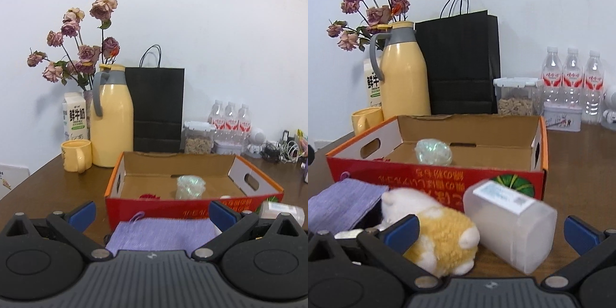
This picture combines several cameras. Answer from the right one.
What's the biggest dimension of the frosted plastic container at pixel 510,225 (cm)? 9.5 centimeters
